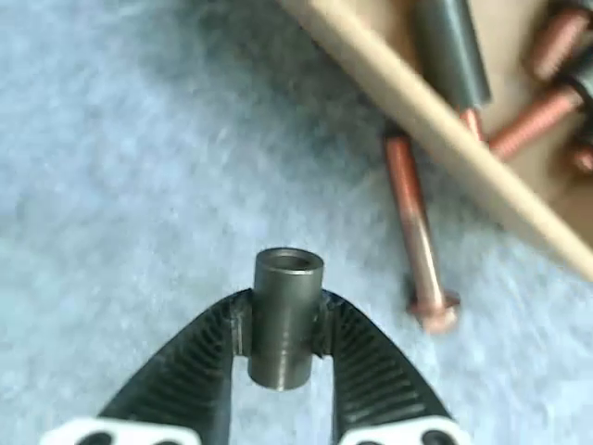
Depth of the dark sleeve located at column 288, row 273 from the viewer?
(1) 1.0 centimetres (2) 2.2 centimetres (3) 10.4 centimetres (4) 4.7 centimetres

3

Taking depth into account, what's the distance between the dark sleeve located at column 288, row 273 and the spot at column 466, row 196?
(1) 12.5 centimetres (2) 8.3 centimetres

2

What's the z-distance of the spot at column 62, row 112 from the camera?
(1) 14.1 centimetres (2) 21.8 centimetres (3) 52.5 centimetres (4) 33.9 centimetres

1

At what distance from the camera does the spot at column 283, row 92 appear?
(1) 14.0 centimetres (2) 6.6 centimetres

1

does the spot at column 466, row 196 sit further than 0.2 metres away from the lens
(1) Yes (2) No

2

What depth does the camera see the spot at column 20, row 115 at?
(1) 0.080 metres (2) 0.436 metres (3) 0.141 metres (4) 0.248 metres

3

